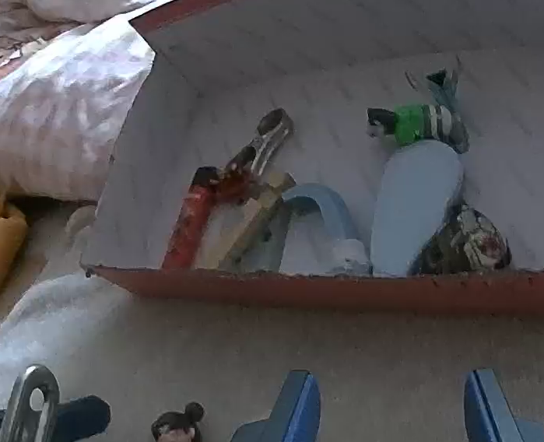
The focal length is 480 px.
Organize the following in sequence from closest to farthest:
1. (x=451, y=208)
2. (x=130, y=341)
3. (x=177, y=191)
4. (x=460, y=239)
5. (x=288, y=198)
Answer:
1. (x=460, y=239)
2. (x=451, y=208)
3. (x=288, y=198)
4. (x=130, y=341)
5. (x=177, y=191)

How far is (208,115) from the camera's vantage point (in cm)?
35.5

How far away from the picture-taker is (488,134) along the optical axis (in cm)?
22.9

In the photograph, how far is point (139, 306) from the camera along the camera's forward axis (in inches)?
11.81

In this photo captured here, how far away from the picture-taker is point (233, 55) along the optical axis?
0.325 metres

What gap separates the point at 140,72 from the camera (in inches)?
17.03

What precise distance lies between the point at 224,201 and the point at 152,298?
0.077m

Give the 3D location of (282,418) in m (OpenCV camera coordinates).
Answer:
(0.001, 0.042, 0.097)

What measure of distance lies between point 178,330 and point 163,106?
16.5cm

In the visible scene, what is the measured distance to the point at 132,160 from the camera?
1.052 ft

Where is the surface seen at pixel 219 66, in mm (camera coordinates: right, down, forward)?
(-43, -112, 339)

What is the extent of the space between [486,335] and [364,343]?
0.181 ft

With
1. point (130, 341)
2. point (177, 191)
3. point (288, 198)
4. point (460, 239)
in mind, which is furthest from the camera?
point (177, 191)

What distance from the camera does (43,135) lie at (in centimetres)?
45.2

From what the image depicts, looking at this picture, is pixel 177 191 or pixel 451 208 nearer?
pixel 451 208

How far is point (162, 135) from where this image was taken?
342 mm

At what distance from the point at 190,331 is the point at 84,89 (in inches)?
12.08

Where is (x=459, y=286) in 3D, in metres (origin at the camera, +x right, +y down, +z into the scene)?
(0.068, 0.024, 0.163)

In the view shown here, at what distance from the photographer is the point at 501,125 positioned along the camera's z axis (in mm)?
227

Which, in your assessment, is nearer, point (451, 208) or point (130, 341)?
point (451, 208)

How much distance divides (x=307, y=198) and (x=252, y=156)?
0.061 metres

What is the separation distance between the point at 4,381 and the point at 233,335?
0.674 ft

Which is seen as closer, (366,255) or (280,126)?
(366,255)
